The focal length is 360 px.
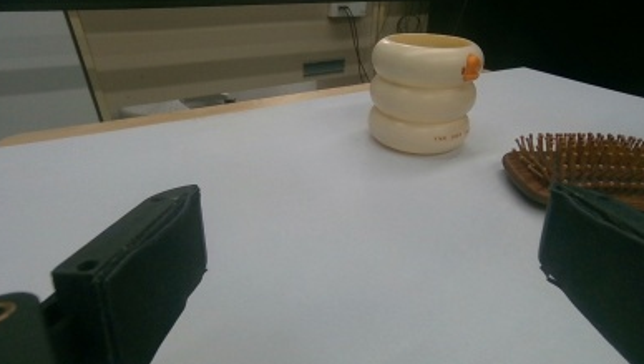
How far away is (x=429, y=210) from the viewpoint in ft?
0.887

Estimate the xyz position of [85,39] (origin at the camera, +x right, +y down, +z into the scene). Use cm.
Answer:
(-77.6, -46.9, 119.4)

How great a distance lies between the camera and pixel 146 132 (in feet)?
1.291

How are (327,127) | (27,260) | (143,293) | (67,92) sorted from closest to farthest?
(143,293), (27,260), (327,127), (67,92)

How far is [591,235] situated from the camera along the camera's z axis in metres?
0.072

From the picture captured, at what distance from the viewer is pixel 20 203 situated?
0.908ft

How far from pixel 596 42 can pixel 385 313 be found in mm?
1412

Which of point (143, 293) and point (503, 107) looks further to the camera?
point (503, 107)

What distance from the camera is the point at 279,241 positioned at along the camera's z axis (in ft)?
0.786

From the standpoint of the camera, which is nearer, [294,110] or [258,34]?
[294,110]

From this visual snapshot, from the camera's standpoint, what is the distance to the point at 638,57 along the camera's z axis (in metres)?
1.050

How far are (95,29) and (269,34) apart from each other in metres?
0.598

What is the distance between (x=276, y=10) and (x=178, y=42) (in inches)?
15.35

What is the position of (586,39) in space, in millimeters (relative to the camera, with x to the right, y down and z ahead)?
(904, -487, 1182)

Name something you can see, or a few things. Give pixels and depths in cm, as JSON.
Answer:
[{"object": "cup", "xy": [422, 93], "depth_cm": 31.4}, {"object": "brush", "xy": [595, 165], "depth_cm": 27.2}]

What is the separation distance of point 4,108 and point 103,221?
1264 millimetres

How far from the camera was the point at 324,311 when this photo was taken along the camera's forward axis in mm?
191

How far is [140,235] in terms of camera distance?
6.9cm
